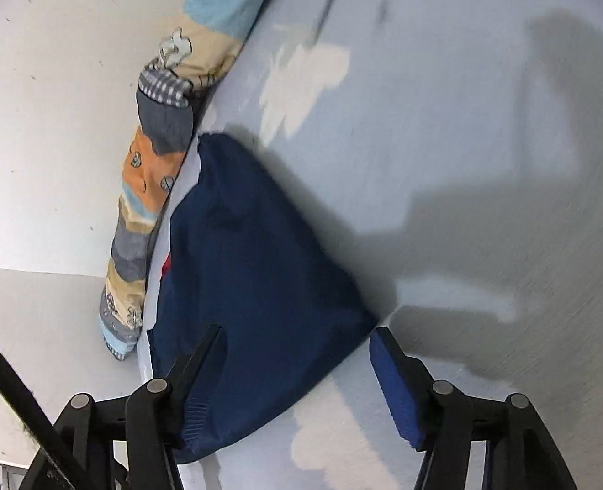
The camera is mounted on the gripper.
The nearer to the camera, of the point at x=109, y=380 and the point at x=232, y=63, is the point at x=232, y=63.
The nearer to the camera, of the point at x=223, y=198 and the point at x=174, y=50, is the point at x=223, y=198.
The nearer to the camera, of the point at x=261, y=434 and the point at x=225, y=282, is the point at x=261, y=434.
